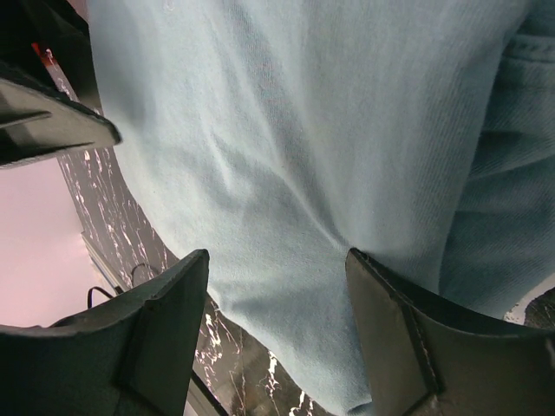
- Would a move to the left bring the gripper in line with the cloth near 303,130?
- no
